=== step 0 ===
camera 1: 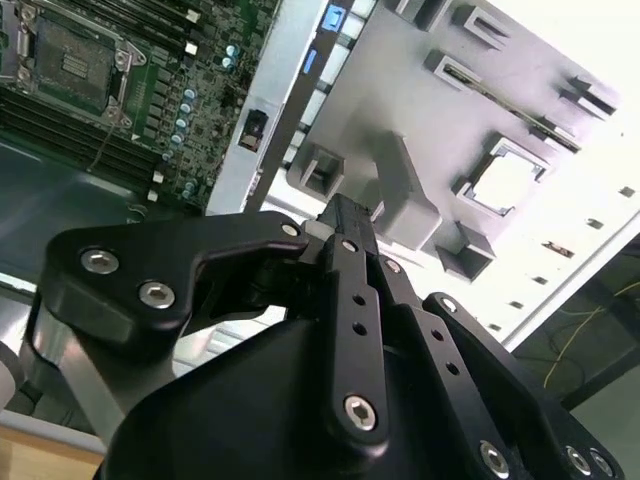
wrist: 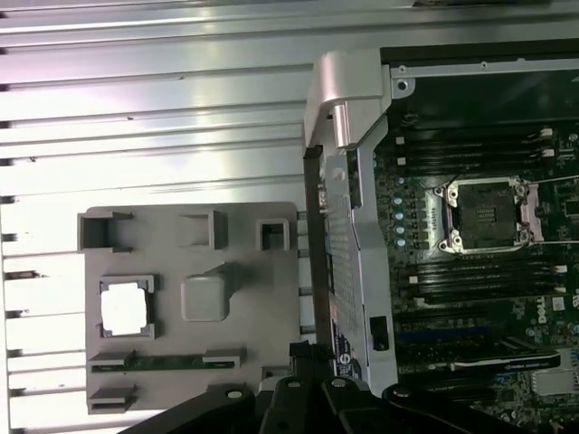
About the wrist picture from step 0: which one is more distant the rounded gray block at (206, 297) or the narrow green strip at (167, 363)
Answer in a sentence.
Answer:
The narrow green strip sits farther back.
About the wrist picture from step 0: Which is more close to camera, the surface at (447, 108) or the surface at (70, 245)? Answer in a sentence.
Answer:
The surface at (447, 108) is the nearer one.
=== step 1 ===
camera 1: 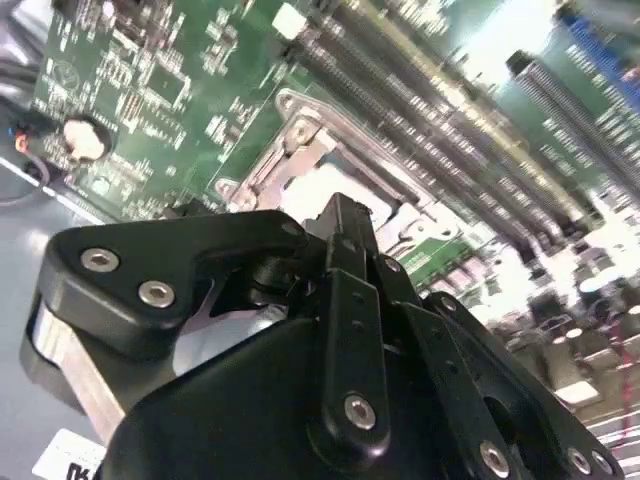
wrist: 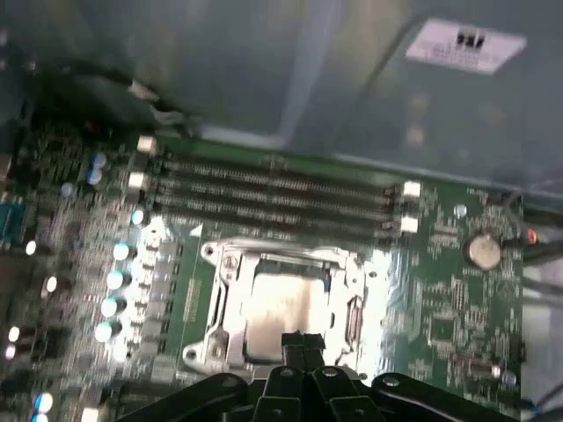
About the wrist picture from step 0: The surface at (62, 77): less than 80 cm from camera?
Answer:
yes
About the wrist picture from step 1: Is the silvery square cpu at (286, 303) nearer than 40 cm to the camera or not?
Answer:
yes
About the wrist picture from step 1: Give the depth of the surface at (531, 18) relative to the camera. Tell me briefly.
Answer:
Roughly 9.2 cm.
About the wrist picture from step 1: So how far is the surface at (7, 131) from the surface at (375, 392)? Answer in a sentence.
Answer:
I'd say 21.7 cm.
